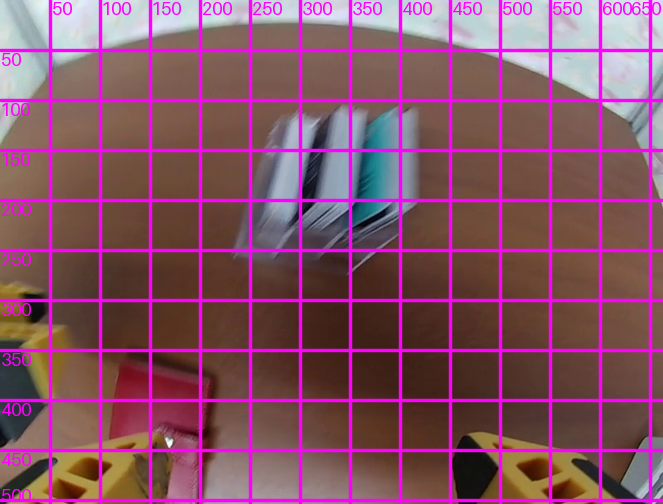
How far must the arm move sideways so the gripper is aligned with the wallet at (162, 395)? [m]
0.122 meters left, roughly.
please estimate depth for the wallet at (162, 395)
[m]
Close to 0.222 meters.
